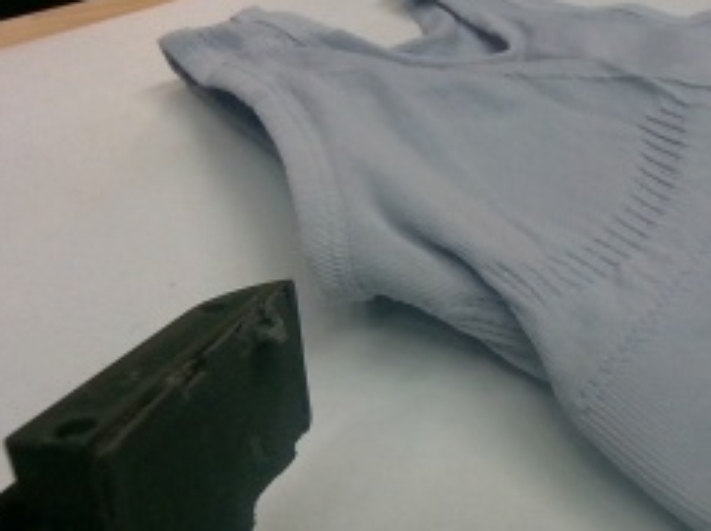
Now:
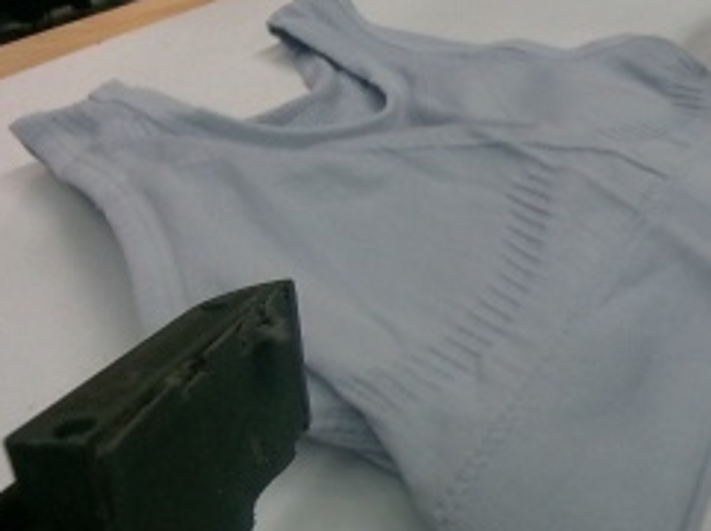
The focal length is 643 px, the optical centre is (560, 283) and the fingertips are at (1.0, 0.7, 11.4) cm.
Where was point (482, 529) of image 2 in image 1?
[624, 420]
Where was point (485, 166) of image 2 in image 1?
[617, 98]
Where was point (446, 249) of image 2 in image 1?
[580, 169]
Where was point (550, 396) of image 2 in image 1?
[688, 309]
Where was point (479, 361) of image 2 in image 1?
[618, 269]
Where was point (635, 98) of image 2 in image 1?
out of view
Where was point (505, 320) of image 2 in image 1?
[641, 236]
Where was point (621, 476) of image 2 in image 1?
out of view
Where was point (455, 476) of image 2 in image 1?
[598, 368]
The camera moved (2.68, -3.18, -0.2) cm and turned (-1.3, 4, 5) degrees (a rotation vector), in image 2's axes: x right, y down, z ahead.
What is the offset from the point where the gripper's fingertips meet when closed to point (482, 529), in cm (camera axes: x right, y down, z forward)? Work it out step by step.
In image 1: (624, 420)
Lens distortion: small
Without the rotation = (624, 420) rotated by (1.3, -4, -5) degrees = (590, 400)
Parallax in y = 400 - 529 = -129 px
Pixels from centre = 400 - 283 = 117 px
Depth = (focal length × move down - pixels from centre × move ahead) / parallax = (643 × (-3.18) - 117 × (-0.2)) / (-129) = (-2044.74 - (-23.4)) / (-129) = -2021.34 / (-129) = 15.7 cm
Right of the camera = (x - centre x) × depth / focal length = (482 - 560) × 15.7 / 643 = -1.9 cm
Down from the camera = (y - centre y) × depth / focal length = (529 - 283) × 15.7 / 643 = 6.0 cm
From the fingertips = (right, down, depth) - fingertips = (-1.9, 6.0, 15.7) - (1.0, 0.7, 11.4) = (-2.9, 5.3, 4.3) cm
Would the fingertips close on that exact spot? no
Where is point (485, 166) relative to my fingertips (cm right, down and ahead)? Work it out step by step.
In image 1: (617, 98)
Lens distortion: small
Without the rotation = (617, 98) rotated by (1.3, -4, -5) degrees = (555, 80)
Parallax in y = 80 - 166 = -86 px
Pixels from centre = 80 - 283 = -203 px
Depth = (focal length × move down - pixels from centre × move ahead) / parallax = (643 × (-3.18) - (-203) × (-0.2)) / (-86) = (-2044.74 - 40.6) / (-86) = -2085.34 / (-86) = 24.2 cm
Right of the camera = (x - centre x) × depth / focal length = (485 - 560) × 24.2 / 643 = -2.8 cm
Down from the camera = (y - centre y) × depth / focal length = (166 - 283) × 24.2 / 643 = -4.4 cm
From the fingertips = (right, down, depth) - fingertips = (-2.8, -4.4, 24.2) - (1.0, 0.7, 11.4) = (-3.8, -5.1, 12.8) cm
Would the fingertips close on that exact spot? no
